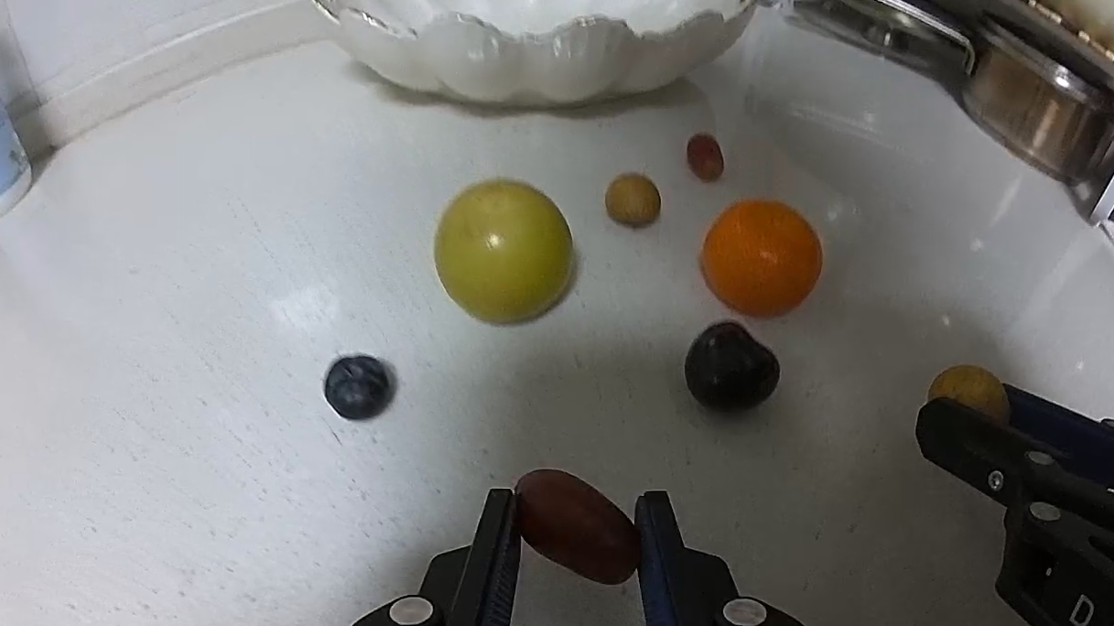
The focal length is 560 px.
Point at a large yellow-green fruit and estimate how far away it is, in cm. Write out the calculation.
Pixel: (503, 243)
Edges: (503, 179), (503, 322)
Span in the image = 322 - 179 = 143 px
Real span ~ 4.8 cm
Distance = focal length * real span / span in the image = 560 * 4.8 / 143 = 18.8 cm
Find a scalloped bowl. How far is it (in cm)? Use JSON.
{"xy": [590, 45], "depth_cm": 23.0}
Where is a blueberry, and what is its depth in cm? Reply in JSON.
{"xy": [356, 383], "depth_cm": 16.6}
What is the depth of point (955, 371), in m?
0.141
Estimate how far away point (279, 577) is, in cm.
13.9
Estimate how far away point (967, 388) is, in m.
0.135
